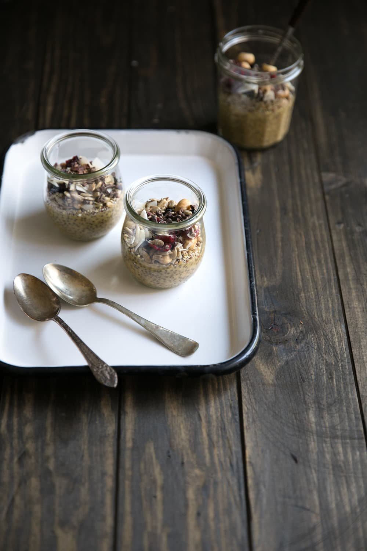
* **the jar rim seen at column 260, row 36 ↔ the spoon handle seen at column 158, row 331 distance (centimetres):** 35.2
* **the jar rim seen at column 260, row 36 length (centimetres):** 8.7
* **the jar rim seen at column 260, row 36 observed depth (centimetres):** 83.9
